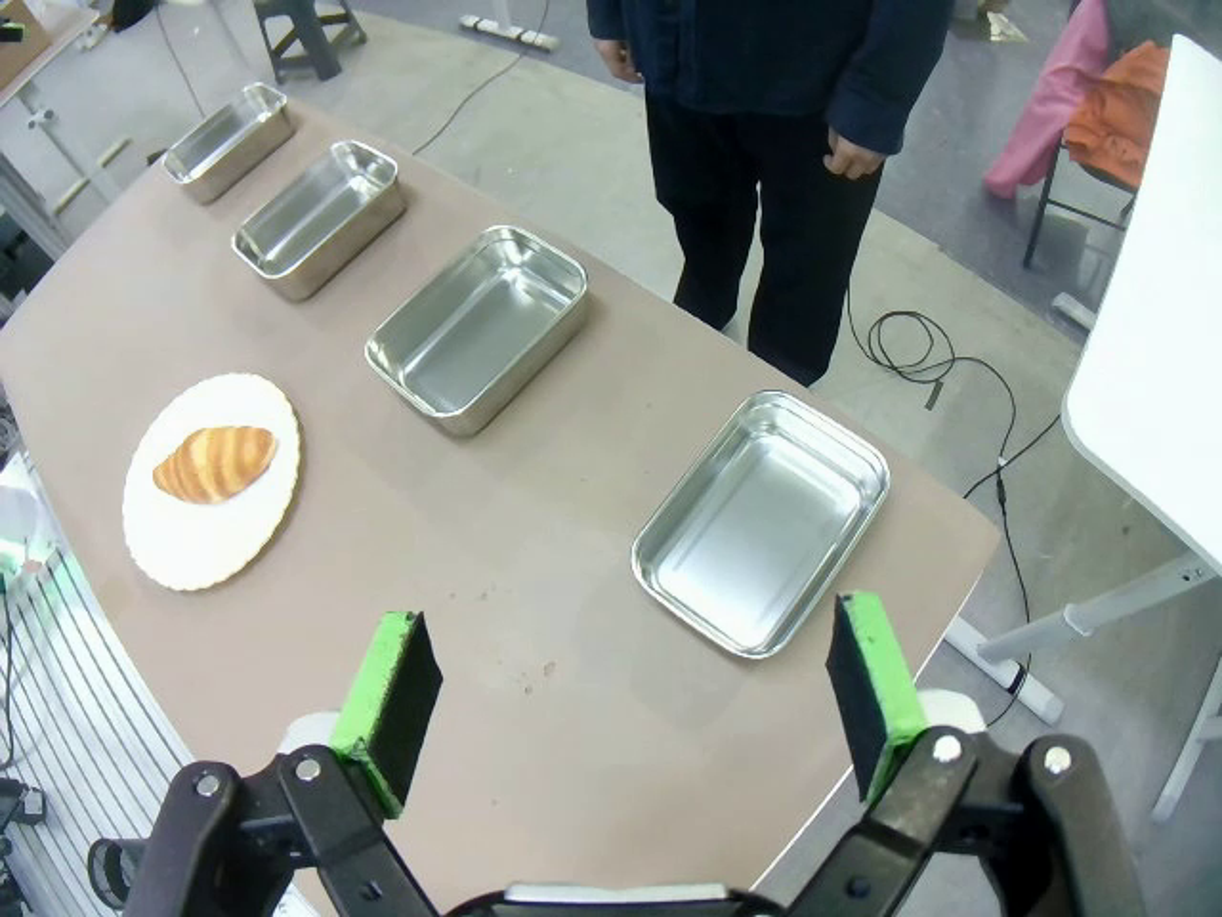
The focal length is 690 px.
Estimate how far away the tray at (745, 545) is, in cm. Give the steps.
True size ≈ 13.7 cm
Opposite edges: (689, 470), (834, 574)
Size in pixels = √((834 − 689)² + (574 − 470)²) = 178 px
Distance = focal length × true size / size in pixels = 690 × 13.7 / 178 = 53.1 cm
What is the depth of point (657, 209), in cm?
186.0
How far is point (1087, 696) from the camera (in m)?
1.222
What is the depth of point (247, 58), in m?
2.273
